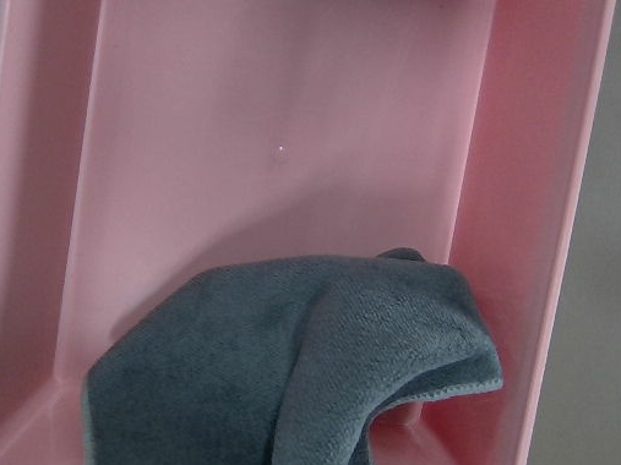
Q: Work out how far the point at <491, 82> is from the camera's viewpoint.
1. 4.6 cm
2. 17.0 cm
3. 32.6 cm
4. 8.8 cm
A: 3. 32.6 cm
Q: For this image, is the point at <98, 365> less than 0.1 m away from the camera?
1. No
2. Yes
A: 1. No
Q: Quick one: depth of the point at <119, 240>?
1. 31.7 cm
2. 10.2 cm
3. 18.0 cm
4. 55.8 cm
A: 1. 31.7 cm
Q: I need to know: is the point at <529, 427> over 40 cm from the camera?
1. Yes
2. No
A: 2. No
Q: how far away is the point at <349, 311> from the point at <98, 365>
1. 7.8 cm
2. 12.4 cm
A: 2. 12.4 cm
